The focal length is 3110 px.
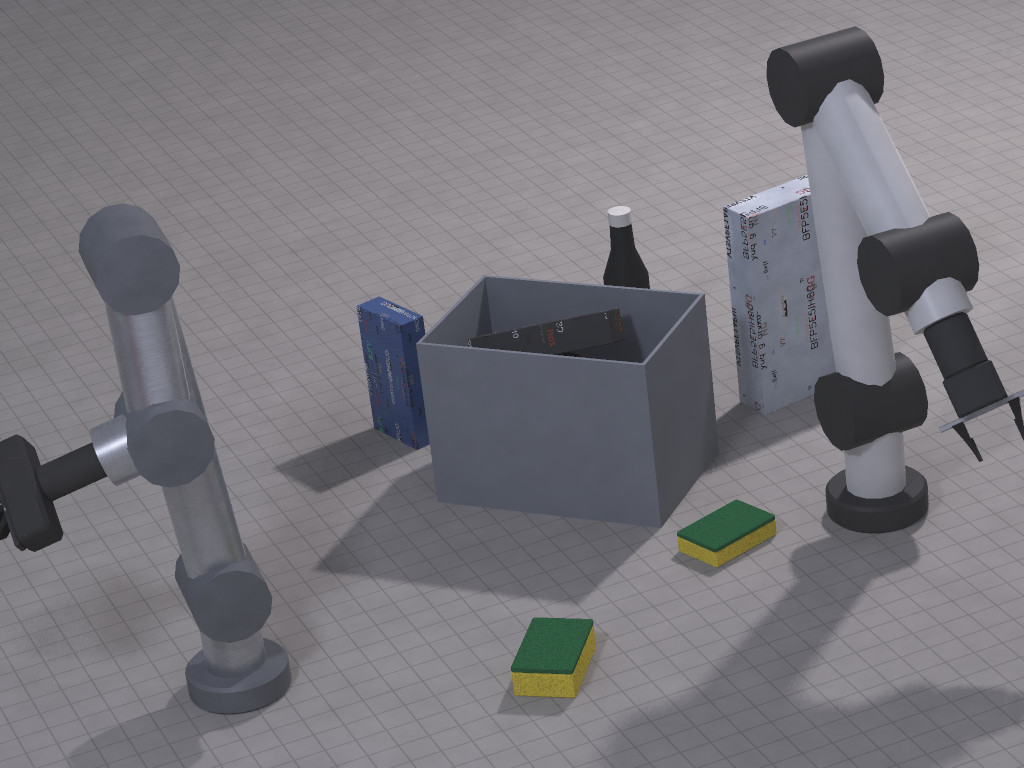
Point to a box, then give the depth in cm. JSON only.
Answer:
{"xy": [394, 370], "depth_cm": 397.4}

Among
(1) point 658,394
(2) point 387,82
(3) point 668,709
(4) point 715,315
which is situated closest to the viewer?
(3) point 668,709

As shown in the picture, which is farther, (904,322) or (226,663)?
(904,322)

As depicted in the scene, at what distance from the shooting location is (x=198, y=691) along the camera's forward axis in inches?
136.89

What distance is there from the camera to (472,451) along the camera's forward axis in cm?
381.3

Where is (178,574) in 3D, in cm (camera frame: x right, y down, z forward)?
(-37.4, 21.3, 348.0)

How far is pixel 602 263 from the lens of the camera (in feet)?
14.639

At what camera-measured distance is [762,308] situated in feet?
12.866

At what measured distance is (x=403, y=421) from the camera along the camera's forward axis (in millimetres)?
4003

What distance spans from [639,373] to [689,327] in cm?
14.4

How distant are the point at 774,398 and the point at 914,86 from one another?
1.119 m

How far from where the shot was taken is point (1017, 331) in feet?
13.513

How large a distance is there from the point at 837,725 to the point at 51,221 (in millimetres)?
1949

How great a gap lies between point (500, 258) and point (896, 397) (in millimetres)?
1025

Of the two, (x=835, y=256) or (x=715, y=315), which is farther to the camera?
(x=715, y=315)

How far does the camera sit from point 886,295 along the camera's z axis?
3.422 m

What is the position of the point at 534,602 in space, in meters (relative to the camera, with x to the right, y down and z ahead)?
(0.026, 0.255, 3.624)

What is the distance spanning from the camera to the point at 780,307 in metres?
3.938
